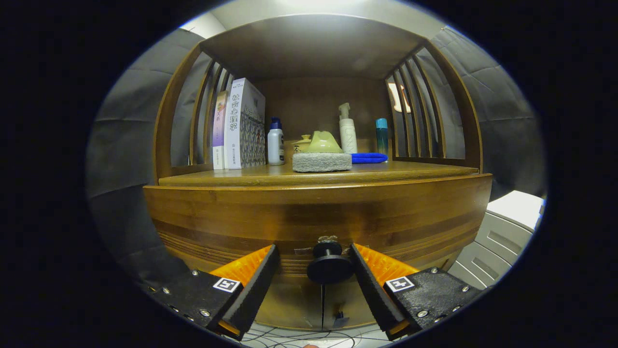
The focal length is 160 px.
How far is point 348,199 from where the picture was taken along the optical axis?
0.14 metres

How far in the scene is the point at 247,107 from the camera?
320 millimetres

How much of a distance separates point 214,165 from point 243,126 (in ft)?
0.44

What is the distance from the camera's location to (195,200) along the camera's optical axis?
0.14m

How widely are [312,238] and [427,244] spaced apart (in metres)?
0.15

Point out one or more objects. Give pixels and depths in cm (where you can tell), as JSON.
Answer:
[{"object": "pale green handle", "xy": [324, 142]}, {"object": "wooden cabinet", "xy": [318, 217], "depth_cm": 14.3}, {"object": "black round drawer knob", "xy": [330, 264], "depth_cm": 11.3}]

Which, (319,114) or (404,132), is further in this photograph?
(319,114)

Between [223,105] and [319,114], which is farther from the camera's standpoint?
[319,114]

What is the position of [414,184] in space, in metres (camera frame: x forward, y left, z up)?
(0.141, -0.105, -0.005)

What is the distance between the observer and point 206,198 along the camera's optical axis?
0.14m

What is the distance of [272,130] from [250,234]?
0.31 m

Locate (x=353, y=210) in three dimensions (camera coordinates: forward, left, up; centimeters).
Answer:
(14.3, -3.7, -3.2)

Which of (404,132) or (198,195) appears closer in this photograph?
(198,195)

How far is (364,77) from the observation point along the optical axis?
0.44 metres

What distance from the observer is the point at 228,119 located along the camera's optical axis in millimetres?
288

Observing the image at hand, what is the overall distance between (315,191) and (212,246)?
14.8 cm

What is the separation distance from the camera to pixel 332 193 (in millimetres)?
141

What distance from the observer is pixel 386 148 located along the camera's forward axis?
0.41m
